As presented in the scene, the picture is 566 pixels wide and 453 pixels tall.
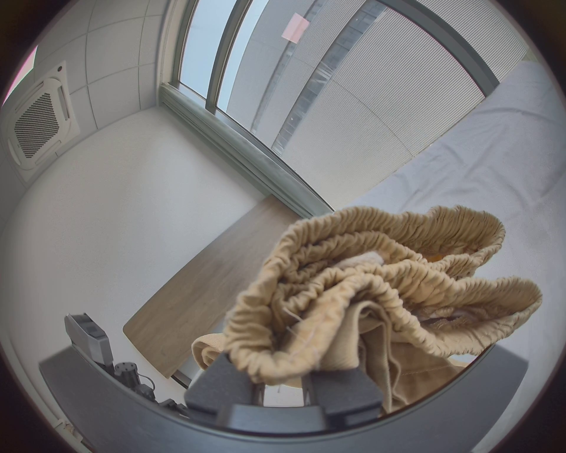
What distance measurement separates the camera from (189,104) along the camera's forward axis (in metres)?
1.122

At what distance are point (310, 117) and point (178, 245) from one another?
1.266 meters

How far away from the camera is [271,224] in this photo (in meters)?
1.216

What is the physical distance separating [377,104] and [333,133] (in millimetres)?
339

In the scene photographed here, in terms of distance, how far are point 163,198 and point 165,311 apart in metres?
0.811

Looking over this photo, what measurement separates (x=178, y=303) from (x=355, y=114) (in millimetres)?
1538

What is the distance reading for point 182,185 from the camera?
110.2 cm

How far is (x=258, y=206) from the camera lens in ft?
4.100

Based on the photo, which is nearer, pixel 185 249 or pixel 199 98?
pixel 185 249

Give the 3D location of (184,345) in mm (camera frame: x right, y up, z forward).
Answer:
(-549, -661, 628)

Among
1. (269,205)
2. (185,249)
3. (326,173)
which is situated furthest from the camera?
(269,205)

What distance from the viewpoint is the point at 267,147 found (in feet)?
4.170

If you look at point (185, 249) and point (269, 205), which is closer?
point (185, 249)

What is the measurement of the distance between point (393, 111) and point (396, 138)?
0.155 m

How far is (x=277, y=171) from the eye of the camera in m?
1.157

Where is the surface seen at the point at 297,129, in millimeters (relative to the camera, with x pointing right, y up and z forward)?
(118, 732, 1028)

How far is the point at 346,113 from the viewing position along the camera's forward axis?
2.523 ft

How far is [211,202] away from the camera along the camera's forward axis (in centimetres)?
115.4

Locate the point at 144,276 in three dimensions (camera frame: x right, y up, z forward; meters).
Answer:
(-0.874, -0.312, 0.739)

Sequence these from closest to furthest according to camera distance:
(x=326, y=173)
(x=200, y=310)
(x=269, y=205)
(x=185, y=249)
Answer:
(x=200, y=310) → (x=185, y=249) → (x=326, y=173) → (x=269, y=205)

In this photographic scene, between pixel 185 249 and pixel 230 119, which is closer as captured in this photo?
pixel 185 249

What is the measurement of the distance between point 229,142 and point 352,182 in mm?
1051

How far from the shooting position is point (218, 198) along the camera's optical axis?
1.196 metres
